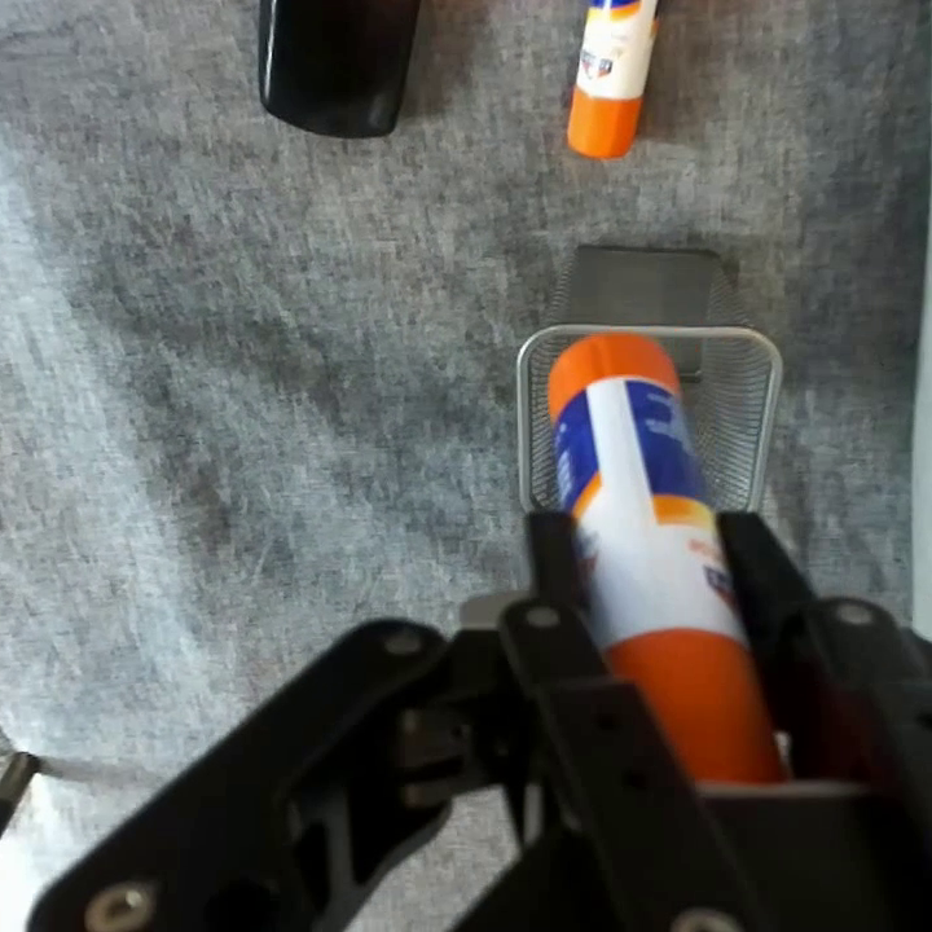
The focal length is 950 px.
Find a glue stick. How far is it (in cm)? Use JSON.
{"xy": [597, 118], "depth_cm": 38.4}
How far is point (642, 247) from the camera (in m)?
0.439
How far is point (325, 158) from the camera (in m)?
0.430
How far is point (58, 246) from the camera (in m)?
0.461
